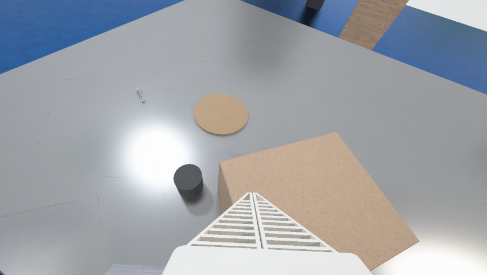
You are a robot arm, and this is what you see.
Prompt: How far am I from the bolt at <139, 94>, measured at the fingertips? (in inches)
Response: 11 inches.

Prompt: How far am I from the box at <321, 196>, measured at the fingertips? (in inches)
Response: 3 inches.

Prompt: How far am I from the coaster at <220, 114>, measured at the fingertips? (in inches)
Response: 8 inches.

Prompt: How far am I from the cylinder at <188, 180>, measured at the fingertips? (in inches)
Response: 4 inches.

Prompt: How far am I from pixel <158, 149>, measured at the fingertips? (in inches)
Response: 7 inches.

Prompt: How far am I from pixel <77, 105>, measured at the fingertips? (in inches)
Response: 13 inches.

